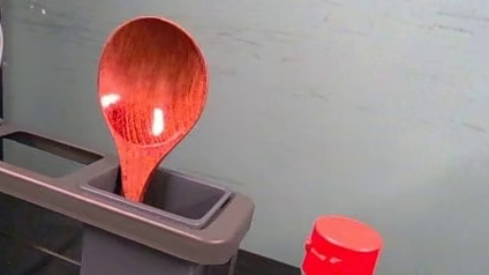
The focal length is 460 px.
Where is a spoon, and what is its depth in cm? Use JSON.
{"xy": [152, 73], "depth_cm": 24.1}
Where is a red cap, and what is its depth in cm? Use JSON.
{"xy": [341, 249], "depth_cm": 17.9}
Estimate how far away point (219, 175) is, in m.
0.82
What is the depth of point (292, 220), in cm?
79.2
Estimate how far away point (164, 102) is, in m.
0.24
